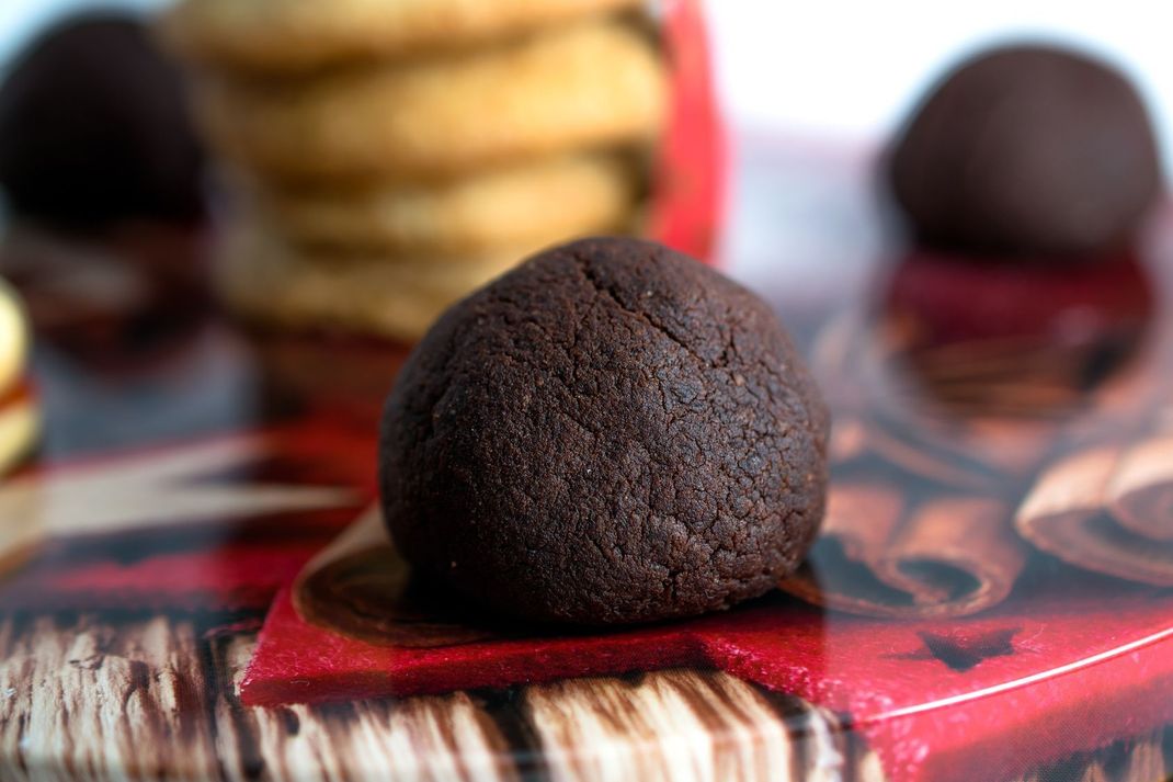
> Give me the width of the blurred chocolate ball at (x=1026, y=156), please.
Looks like 2.9 centimeters.
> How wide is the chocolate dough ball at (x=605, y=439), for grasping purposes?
It measures about 2.8 centimeters.
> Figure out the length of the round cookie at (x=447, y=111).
close to 4.5 centimeters
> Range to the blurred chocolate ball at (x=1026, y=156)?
Around 21.6 centimeters.
